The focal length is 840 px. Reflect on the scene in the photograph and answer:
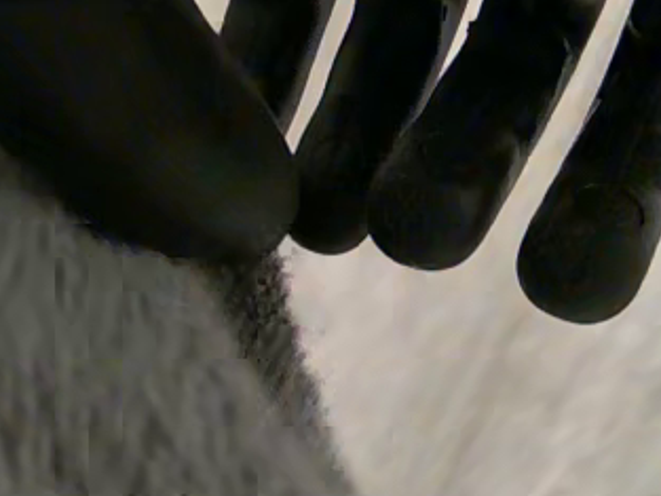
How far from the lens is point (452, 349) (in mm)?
710

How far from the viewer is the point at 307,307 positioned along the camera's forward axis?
30.55 inches

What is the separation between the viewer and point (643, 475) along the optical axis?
2.037 feet

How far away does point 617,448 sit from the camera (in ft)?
2.080

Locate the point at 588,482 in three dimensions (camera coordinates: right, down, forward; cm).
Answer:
(20.0, 18.2, 63.4)

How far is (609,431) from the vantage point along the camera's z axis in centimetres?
64.1

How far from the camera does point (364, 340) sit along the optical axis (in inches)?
29.23

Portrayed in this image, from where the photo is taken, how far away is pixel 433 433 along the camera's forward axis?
0.691 m

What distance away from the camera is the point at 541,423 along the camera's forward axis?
66.2cm

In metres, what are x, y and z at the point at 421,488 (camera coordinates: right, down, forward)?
(0.075, 0.200, 0.679)

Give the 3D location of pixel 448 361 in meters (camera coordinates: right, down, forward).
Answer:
(0.101, 0.098, 0.707)

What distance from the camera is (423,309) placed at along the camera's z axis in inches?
28.82
